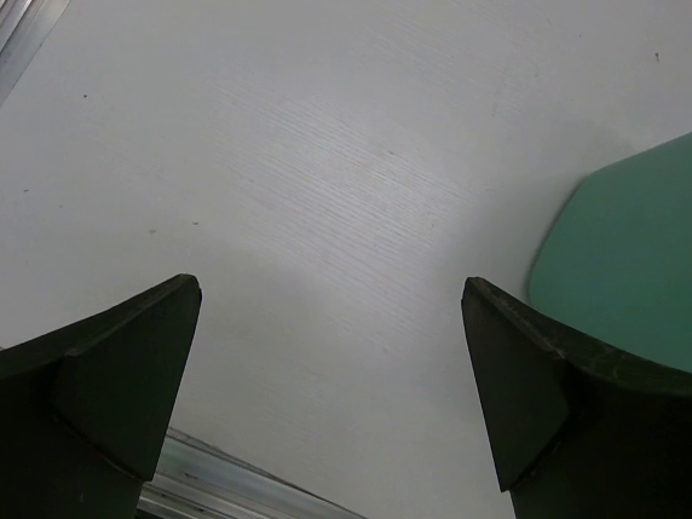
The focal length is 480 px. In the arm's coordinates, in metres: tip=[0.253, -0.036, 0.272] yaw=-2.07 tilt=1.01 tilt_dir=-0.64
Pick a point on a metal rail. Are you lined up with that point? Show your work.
Metal rail: at (34, 17)
Going straight down, the gripper lands at: (277, 285)
Offset right in the image ≈ -0.207 m
Offset up in the image ≈ 0.223 m
Image right, in the arm's axes = (cos(yaw), sin(yaw)) = (cos(-2.07), sin(-2.07)) = (-0.479, -0.878)
Image up, in the arm's axes = (-sin(yaw), cos(yaw)) = (0.878, -0.479)
Move = offset right * image right + offset up * image up = -0.207 * (-0.479, -0.878) + 0.223 * (0.878, -0.479) = (0.295, 0.075) m
Target = tip + move = (0.253, -0.036) + (0.295, 0.075) = (0.548, 0.039) m
Length of the move = sqrt(0.295^2 + 0.075^2) = 0.304 m
Lined up (within 0.02 m)? 0.304 >= 0.02, so no
